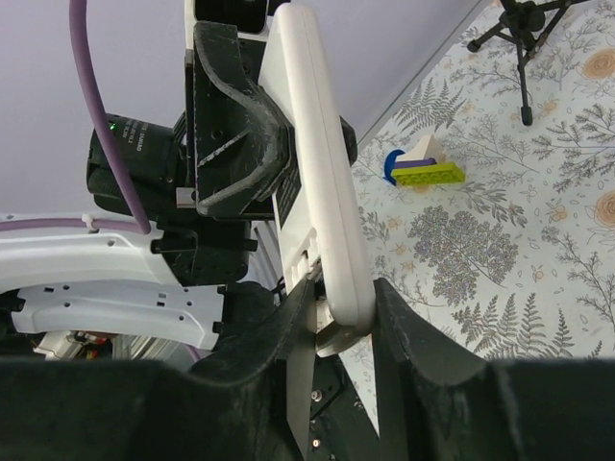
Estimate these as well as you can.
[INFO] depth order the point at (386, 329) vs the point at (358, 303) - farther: The point at (358, 303).
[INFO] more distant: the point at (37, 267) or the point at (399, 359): The point at (37, 267).
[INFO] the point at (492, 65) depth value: 547 mm.
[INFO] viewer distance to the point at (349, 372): 509 mm.
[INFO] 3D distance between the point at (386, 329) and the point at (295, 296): 34 mm.
